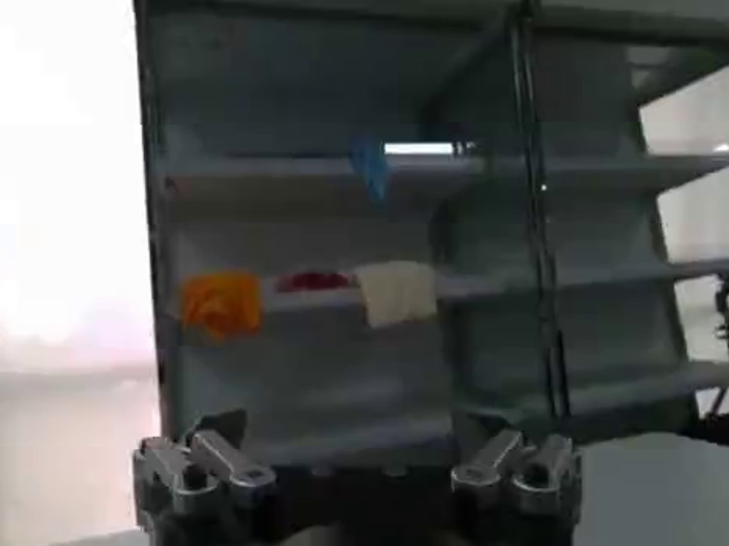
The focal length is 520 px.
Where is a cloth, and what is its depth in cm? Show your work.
Location: (395, 281)
Opposite edges: (392, 263), (405, 321)
Size in the image = √((405 − 392)² + (321 − 263)²) = 59 px
Actual size ≈ 15.2 cm
Distance from the camera = focal length × actual size ÷ size in the image = 520 × 15.2 ÷ 59 = 134.0 cm
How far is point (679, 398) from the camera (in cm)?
174.5
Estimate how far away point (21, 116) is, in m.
1.68
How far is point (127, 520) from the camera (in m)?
1.65
